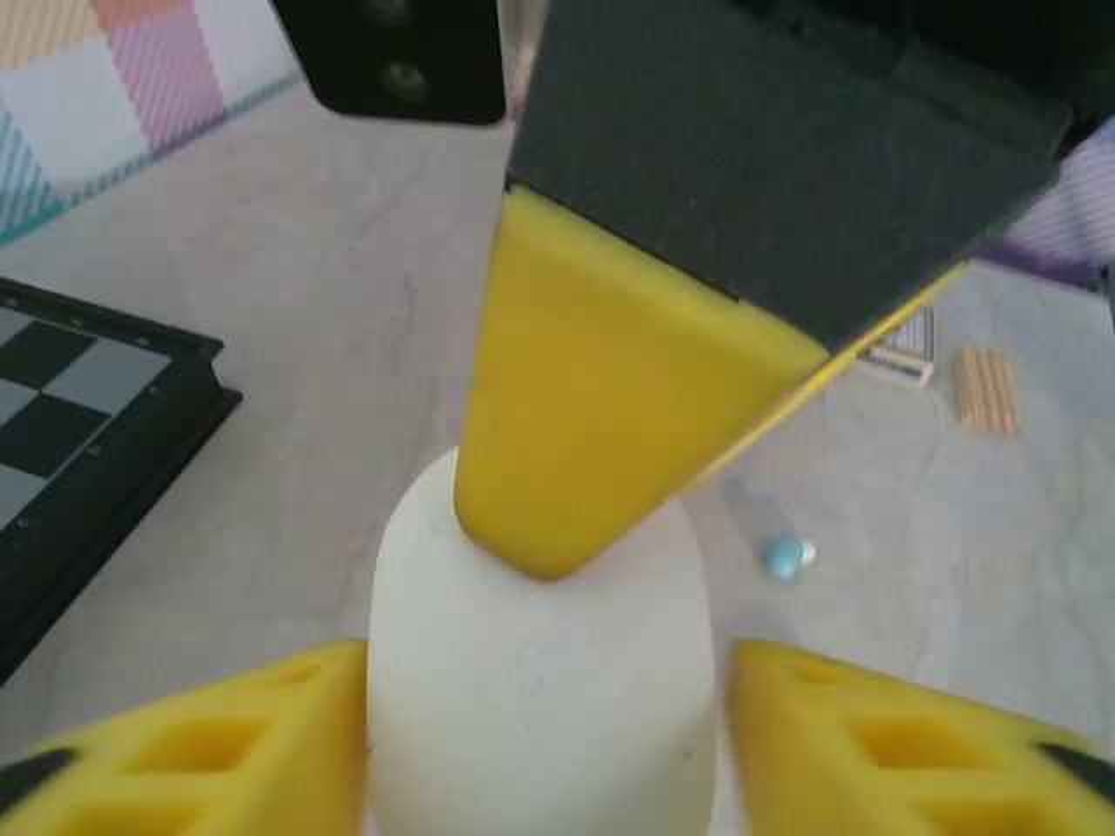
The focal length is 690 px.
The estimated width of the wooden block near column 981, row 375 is 35 mm.
